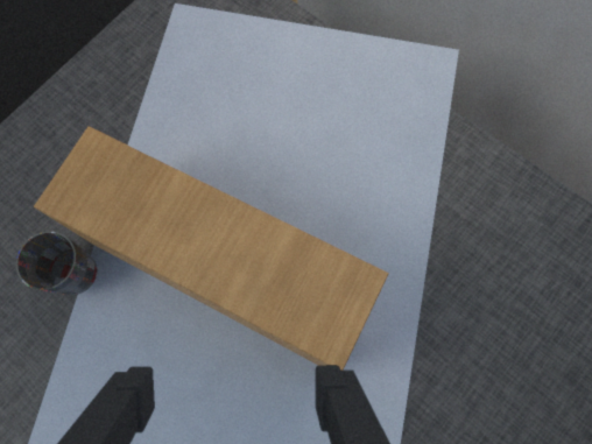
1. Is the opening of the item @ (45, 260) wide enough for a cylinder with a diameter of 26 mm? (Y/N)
Y
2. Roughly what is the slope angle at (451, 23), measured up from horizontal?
Approx. 90°
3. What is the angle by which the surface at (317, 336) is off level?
Approx. 0°
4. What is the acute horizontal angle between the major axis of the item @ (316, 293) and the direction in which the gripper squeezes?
Approx. 28°
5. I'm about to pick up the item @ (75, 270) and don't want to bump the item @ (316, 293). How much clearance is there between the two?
Approx. 7 mm
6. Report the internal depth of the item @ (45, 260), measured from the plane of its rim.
Approx. 50 mm
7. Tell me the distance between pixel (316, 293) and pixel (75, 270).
Approx. 218 mm
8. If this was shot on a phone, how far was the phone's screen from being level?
Approx. 19°
